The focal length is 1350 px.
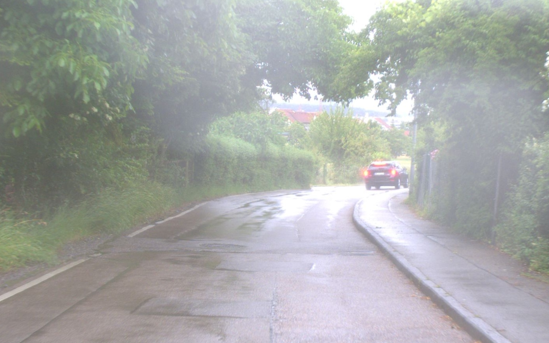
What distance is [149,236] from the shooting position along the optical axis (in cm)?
2554

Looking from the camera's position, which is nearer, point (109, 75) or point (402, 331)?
point (402, 331)

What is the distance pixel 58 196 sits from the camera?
77.9ft

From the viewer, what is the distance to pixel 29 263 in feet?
58.3

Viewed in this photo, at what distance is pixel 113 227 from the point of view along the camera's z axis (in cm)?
2316

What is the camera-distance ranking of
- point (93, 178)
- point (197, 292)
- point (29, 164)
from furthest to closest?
1. point (93, 178)
2. point (29, 164)
3. point (197, 292)

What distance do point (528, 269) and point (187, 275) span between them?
483 centimetres

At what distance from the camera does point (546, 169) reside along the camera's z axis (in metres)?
19.3

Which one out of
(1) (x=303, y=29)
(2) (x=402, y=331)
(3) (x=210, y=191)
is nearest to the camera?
(2) (x=402, y=331)

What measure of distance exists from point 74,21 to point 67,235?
3173 mm

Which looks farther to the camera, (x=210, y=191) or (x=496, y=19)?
(x=210, y=191)

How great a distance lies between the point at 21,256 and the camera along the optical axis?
16.9 metres

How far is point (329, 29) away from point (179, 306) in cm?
2408

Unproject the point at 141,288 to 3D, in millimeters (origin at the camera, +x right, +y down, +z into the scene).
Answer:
(-1584, 1387, 16088)

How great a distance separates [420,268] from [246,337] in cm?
720

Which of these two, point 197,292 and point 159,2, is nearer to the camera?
point 197,292

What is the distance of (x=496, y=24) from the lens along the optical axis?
22.4 meters

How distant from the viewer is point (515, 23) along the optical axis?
70.3 feet

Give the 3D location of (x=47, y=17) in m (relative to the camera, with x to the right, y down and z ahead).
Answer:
(-3.46, -2.33, 20.68)

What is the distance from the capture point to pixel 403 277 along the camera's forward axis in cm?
1849

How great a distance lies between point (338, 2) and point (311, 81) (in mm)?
2642

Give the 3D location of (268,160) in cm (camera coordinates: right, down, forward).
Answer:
(-25, -41, 5222)

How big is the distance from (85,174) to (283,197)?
33.0 metres
